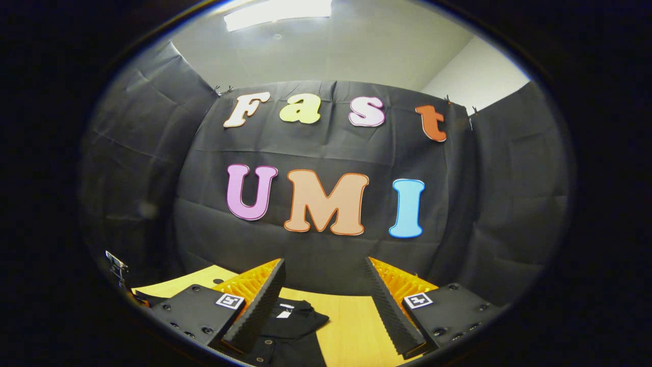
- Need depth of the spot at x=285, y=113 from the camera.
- 0.797 meters
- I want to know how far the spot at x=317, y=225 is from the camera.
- 0.693 meters
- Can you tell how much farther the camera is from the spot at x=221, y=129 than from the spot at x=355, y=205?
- 0.154 meters
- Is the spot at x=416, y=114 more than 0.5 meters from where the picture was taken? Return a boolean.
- true
